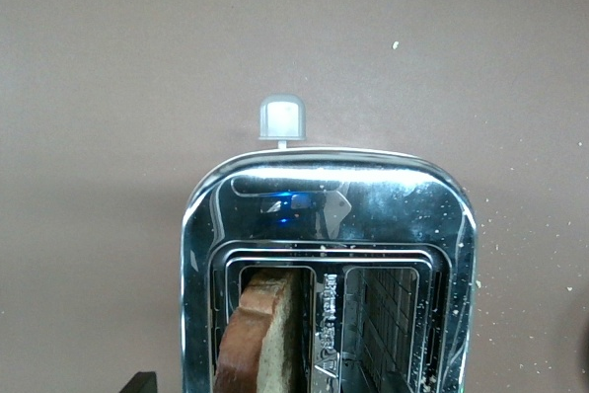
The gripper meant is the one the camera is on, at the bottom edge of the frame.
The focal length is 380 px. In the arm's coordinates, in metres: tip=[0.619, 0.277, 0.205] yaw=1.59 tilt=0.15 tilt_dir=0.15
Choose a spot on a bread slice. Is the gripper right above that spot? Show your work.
Bread slice: at (257, 358)
Going straight down, the gripper lands at: (271, 377)
Error right in the image: about -0.005 m
Error up in the image: about 0.015 m
Image right, in the arm's axes = (cos(yaw), sin(yaw)) = (cos(1.59), sin(1.59)) = (-0.019, 1.000)
Image up, in the arm's axes = (-sin(yaw), cos(yaw)) = (-1.000, -0.019)
Move = error right * image right + error up * image up = -0.005 * (-0.019, 1.000) + 0.015 * (-1.000, -0.019) = (-0.015, -0.005) m
New position = tip + move = (0.619, 0.277) + (-0.015, -0.005) = (0.604, 0.272) m
Distance to move = sqrt((-0.015)^2 + (-0.005)^2) = 0.016 m
Lined up (within 0.02 m)? 0.016 < 0.02, so yes
